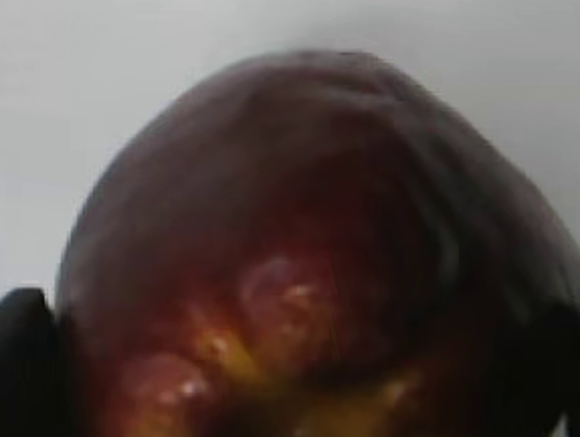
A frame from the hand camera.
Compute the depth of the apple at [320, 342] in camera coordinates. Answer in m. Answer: 0.094
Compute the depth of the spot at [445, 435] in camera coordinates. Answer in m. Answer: 0.099
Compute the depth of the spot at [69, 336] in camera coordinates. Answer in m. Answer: 0.109
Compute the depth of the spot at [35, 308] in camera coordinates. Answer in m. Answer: 0.113
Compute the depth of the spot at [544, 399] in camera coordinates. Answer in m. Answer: 0.111
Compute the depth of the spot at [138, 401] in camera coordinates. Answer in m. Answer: 0.098
